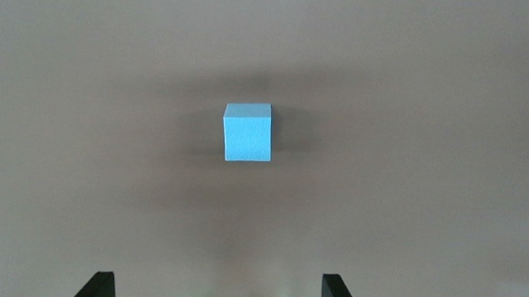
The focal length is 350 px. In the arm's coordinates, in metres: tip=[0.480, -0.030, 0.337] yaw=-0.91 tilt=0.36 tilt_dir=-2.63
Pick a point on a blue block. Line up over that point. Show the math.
Blue block: at (245, 120)
Where the gripper would land: (247, 84)
Error right in the image ≈ 0.000 m
Error up in the image ≈ -0.031 m
Image right, in the arm's axes = (cos(yaw), sin(yaw)) = (cos(-0.91), sin(-0.91)) = (0.614, -0.790)
Image up, in the arm's axes = (-sin(yaw), cos(yaw)) = (0.790, 0.614)
Move = error right × image right + error up × image up = 0.000 × (0.614, -0.790) + (-0.031) × (0.790, 0.614) = (-0.024, -0.019) m
Target = tip + move = (0.480, -0.030) + (-0.024, -0.019) = (0.456, -0.049) m
Length of the move = √((-0.024)² + (-0.019)²) = 0.031 m
Lined up before moving (within 0.02 m)? 0.031 ≥ 0.02, so no
